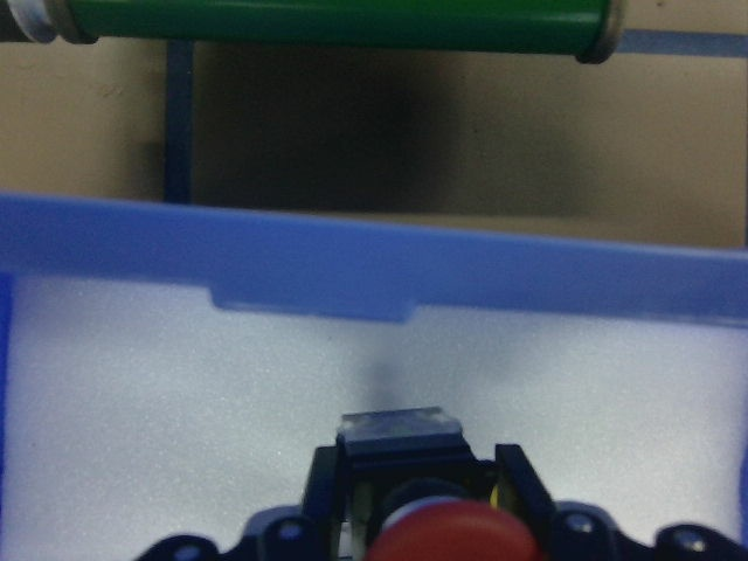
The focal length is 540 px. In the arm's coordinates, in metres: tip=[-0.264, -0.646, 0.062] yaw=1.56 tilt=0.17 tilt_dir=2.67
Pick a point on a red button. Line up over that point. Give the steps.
Red button: at (449, 528)
Spot straight below the gripper: (416, 476)
Offset right in the picture: about 0.002 m
Offset up in the picture: about 0.002 m
Picture right, in the arm's axes = (cos(yaw), sin(yaw)) = (cos(1.56), sin(1.56)) = (0.011, 1.000)
Picture up, in the arm's axes = (-sin(yaw), cos(yaw)) = (-1.000, 0.011)
Move = offset right * picture right + offset up * picture up = 0.002 * (0.011, 1.000) + 0.002 * (-1.000, 0.011) = (-0.002, 0.002) m
Goal = tip + move = (-0.264, -0.646) + (-0.002, 0.002) = (-0.266, -0.644) m
Distance to move = sqrt((-0.002)^2 + 0.002^2) = 0.003 m
Lined up to begin with (within 0.02 m)? 0.003 < 0.02, so yes
